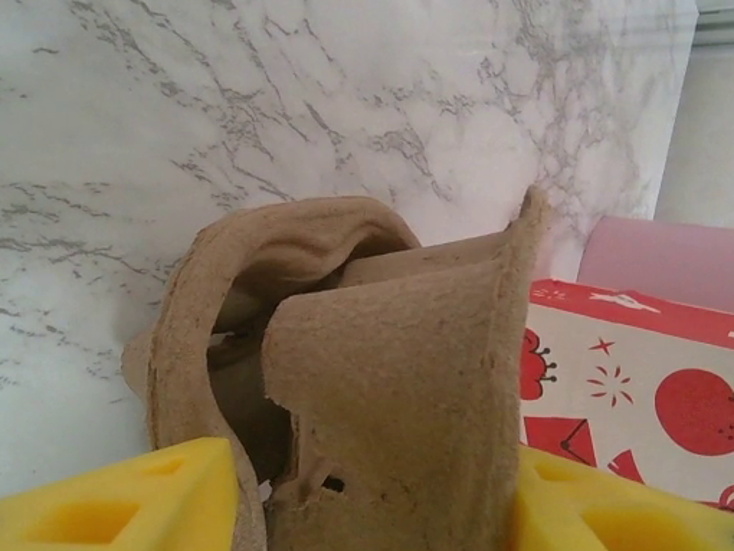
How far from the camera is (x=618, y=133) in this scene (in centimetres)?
44.9

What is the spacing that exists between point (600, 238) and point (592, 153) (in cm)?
7.0

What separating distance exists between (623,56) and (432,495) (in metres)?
0.433

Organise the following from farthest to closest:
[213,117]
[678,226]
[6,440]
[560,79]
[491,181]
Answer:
[678,226] → [560,79] → [491,181] → [213,117] → [6,440]

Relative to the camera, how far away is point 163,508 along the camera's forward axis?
2.61 inches

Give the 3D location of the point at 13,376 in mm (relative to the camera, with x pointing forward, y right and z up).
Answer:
(121, -78, -22)

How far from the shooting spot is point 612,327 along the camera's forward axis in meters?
0.264

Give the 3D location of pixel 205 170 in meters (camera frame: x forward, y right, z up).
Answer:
(0.152, -0.044, 0.028)

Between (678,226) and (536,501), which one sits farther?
(678,226)

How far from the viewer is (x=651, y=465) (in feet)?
0.849

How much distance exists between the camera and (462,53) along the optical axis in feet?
0.805

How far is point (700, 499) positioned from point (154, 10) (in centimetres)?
28.1

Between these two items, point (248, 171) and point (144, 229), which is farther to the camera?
point (248, 171)

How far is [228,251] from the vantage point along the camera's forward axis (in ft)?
0.348

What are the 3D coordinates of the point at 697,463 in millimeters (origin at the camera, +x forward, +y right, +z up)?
(247, 146, -83)

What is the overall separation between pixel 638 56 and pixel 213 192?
424 millimetres

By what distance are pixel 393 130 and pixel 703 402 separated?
0.177 metres

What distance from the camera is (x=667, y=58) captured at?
1.733 ft

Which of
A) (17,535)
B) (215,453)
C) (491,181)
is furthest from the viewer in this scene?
(491,181)

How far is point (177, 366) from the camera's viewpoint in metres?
0.100

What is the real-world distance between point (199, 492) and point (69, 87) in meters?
0.093

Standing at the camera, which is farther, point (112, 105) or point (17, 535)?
point (112, 105)

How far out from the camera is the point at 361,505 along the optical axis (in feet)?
0.312
